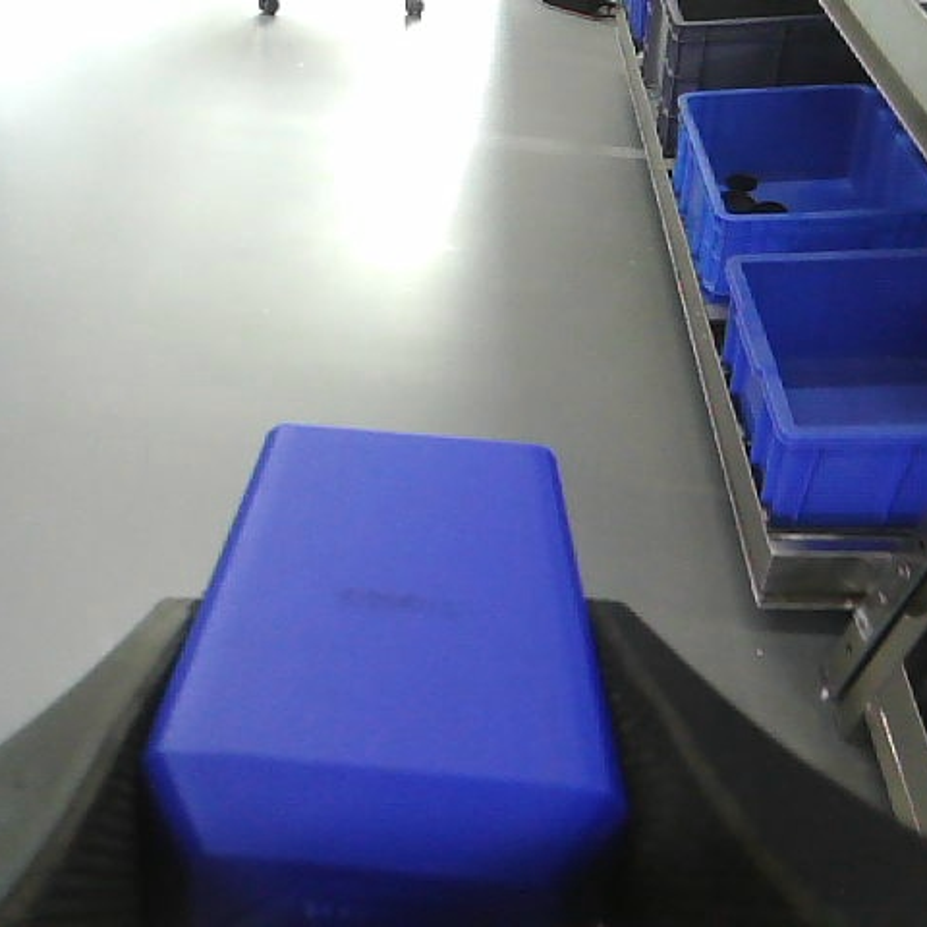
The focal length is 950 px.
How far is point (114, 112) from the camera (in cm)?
230.0
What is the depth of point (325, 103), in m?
2.39
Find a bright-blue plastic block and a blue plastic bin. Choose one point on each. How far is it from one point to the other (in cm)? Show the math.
Bright-blue plastic block: at (870, 358), depth ≈ 136.3 cm
Blue plastic bin: at (385, 748), depth ≈ 8.8 cm
Difference in the image plane ≈ 68.6 cm
Depth difference = 136.3 − 8.8 = 127.5 cm
Total distance = √(difference in the image plane² + depth difference²) = √(68.6² + 127.5²) = 144.8 cm
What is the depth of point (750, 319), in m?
1.21
